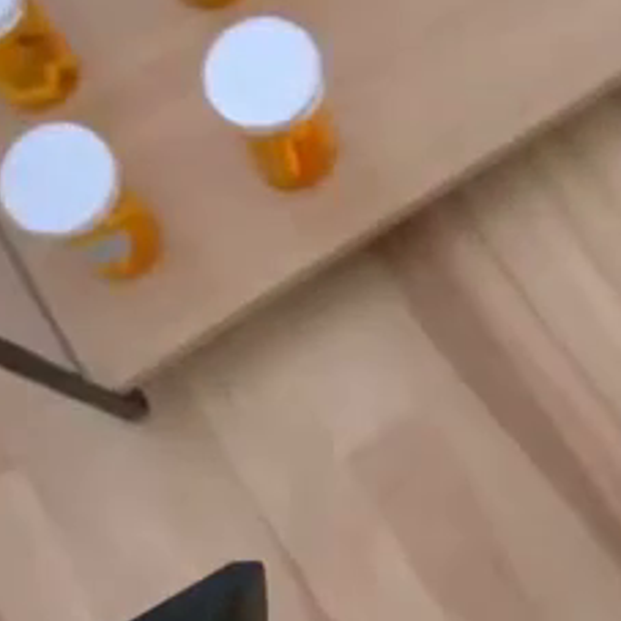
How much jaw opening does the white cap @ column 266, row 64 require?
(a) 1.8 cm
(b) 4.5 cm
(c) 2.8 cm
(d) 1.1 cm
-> (b) 4.5 cm
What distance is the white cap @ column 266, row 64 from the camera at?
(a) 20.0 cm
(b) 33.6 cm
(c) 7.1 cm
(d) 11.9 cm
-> (b) 33.6 cm
